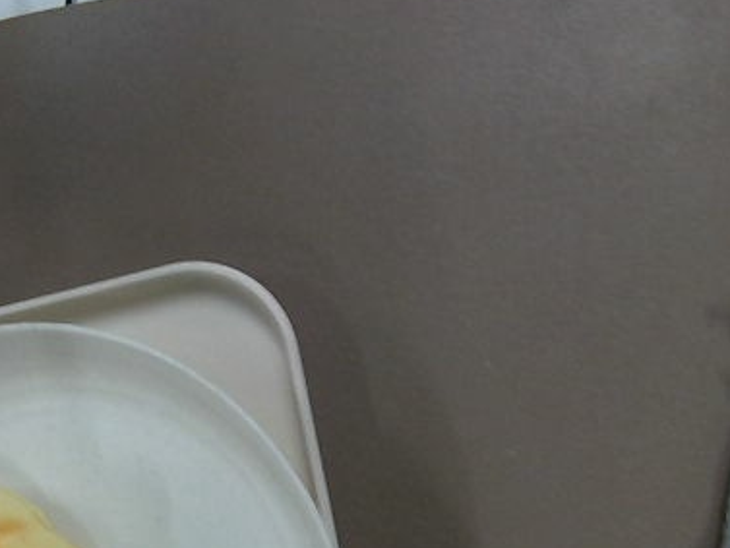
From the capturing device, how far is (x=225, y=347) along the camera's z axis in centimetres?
29.1

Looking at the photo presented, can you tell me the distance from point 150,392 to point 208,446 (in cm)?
2.7

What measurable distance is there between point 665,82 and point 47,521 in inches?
9.48

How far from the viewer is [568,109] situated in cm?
29.1

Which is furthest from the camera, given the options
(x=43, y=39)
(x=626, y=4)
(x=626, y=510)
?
(x=43, y=39)

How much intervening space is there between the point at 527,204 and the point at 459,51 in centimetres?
5.5

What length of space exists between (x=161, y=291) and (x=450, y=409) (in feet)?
0.336

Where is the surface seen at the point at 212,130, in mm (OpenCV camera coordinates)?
(-52, -49, 306)

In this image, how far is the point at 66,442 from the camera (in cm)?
29.0

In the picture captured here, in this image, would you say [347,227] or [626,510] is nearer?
[626,510]

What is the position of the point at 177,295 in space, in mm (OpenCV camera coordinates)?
(-63, 7, 296)

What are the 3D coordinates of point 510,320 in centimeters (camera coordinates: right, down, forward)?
(4.4, 1.5, 28.2)

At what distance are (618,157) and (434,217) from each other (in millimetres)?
58

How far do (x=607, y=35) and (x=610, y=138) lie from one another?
0.108ft

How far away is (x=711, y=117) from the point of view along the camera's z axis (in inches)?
11.21

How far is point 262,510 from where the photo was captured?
276 millimetres

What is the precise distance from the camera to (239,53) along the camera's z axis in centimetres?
30.9

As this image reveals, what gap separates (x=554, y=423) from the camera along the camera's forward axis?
27.5 cm

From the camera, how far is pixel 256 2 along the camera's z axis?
311 millimetres

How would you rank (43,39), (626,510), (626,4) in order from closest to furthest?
(626,510), (626,4), (43,39)

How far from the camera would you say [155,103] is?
1.017 feet

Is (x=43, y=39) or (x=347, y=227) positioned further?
(x=43, y=39)
